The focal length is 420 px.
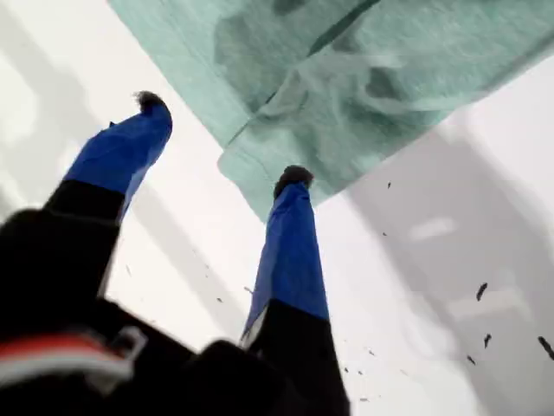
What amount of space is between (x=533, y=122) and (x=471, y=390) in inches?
6.14

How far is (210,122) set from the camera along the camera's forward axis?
8.47 inches

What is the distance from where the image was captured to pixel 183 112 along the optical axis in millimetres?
218

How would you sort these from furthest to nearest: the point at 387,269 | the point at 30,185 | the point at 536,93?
the point at 30,185 > the point at 387,269 > the point at 536,93

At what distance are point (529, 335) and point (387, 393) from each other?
0.327 ft

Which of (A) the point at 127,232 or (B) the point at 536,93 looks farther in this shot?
(A) the point at 127,232

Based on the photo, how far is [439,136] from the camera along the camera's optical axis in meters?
0.170

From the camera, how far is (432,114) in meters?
0.168

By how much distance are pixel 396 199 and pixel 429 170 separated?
0.021 m

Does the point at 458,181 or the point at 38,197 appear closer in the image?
the point at 458,181

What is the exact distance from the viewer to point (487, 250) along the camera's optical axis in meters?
0.188

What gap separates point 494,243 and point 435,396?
116 mm

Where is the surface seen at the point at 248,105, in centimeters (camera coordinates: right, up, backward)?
(-1.2, 4.9, -20.1)

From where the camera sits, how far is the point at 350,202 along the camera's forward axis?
0.204 m

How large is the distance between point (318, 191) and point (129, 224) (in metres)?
0.144

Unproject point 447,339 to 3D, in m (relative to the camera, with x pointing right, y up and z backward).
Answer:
(0.091, -0.069, -0.224)

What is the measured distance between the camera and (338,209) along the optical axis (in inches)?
8.23

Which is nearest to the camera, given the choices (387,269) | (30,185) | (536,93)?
(536,93)

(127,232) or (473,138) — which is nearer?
(473,138)

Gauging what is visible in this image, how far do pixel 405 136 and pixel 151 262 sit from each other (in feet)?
0.649

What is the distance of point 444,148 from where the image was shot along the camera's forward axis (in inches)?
6.77

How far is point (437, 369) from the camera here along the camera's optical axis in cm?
23.9

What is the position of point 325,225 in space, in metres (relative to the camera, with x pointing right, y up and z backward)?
(0.027, -0.009, -0.218)
